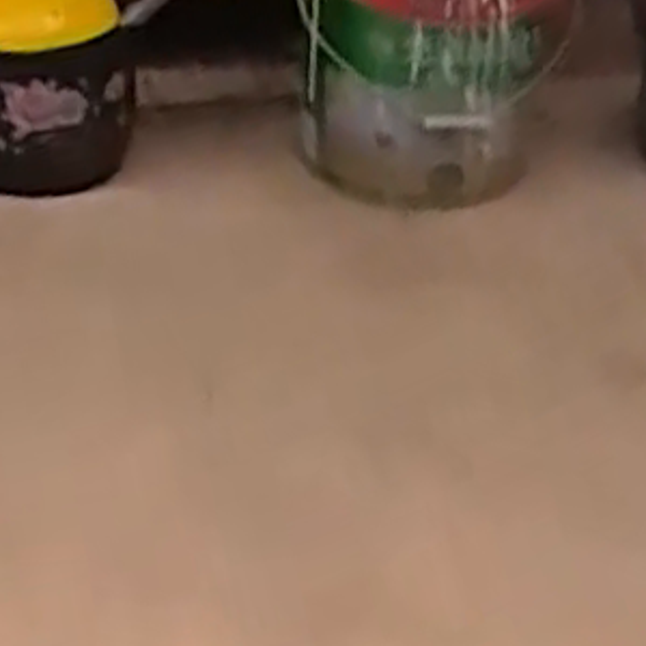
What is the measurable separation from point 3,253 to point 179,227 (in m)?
0.187

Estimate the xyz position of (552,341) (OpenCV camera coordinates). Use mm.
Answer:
(217, 17, 1278)

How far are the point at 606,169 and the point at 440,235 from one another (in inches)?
11.99

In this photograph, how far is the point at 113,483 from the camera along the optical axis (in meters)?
1.139

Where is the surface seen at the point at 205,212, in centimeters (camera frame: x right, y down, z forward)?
(-12.4, -11.8, 144.5)

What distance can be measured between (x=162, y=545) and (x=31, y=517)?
0.361ft

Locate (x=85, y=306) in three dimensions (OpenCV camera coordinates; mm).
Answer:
(-239, -16, 1376)

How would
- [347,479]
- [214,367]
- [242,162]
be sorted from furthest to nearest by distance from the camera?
[242,162]
[214,367]
[347,479]

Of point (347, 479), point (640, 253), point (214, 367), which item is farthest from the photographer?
point (640, 253)

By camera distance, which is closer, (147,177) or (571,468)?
(571,468)

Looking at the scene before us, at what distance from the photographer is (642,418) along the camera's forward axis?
1218 mm

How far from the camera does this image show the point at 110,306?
4.518 ft

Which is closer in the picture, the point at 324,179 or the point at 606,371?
the point at 606,371

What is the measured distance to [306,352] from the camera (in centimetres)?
124.7

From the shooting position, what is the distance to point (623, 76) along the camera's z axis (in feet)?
5.953

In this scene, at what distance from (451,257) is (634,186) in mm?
339

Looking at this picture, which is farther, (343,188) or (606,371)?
(343,188)

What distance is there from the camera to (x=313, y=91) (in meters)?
1.515

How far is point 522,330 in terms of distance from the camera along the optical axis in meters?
1.286

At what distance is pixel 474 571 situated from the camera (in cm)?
108.1

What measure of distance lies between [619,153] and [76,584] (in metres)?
0.923

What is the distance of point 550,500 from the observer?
1151 millimetres

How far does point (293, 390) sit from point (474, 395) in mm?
165
